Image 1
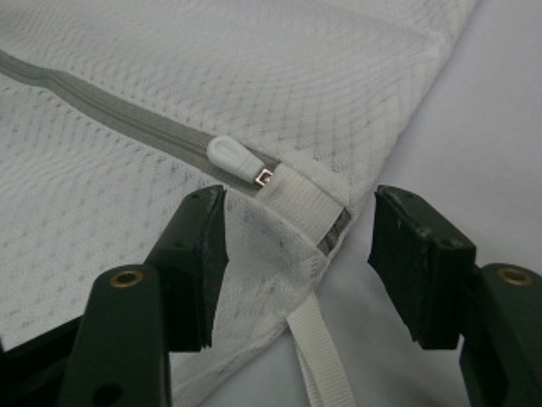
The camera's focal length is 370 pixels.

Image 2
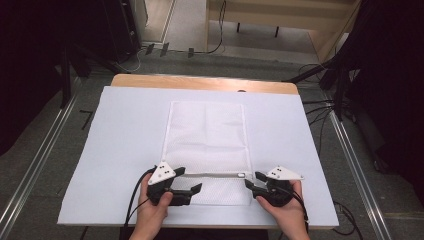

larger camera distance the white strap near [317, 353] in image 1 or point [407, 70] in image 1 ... point [407, 70] in image 1
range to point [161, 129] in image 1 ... 5.6in
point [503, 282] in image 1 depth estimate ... 2.5in
